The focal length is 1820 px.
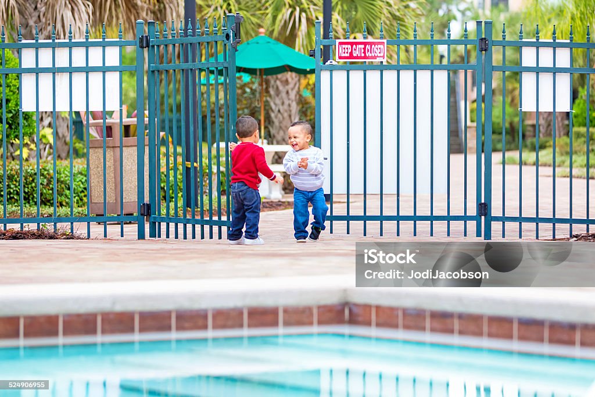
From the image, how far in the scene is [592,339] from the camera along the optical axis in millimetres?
9031

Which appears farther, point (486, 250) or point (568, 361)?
point (486, 250)

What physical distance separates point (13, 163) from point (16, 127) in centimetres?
159

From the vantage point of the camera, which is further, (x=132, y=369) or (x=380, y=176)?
(x=380, y=176)

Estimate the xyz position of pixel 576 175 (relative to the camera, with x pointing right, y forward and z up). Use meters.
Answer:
(5.91, 38.59, 0.48)

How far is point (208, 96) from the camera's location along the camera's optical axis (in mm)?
14773

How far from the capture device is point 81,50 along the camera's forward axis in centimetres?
1569

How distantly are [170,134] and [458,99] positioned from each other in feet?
103

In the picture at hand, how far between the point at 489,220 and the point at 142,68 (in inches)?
127

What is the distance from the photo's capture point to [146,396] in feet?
26.8

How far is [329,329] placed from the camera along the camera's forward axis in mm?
9984

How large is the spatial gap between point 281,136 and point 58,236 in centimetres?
1708

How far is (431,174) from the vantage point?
51.4 feet

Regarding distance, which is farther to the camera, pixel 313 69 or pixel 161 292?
pixel 313 69

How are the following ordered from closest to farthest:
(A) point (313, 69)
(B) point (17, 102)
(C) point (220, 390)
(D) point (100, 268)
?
1. (C) point (220, 390)
2. (D) point (100, 268)
3. (B) point (17, 102)
4. (A) point (313, 69)

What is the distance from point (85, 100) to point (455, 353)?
23.1ft

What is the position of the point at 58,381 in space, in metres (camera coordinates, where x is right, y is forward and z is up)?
(-1.13, 8.66, -0.87)

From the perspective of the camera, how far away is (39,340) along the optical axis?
937 cm

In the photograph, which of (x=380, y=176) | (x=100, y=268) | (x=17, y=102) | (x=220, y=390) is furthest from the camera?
(x=17, y=102)

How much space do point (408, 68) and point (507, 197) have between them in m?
11.6

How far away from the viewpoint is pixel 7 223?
15.7 meters

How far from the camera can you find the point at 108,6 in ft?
95.2

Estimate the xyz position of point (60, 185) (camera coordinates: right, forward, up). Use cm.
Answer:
(-304, 2342, 16)
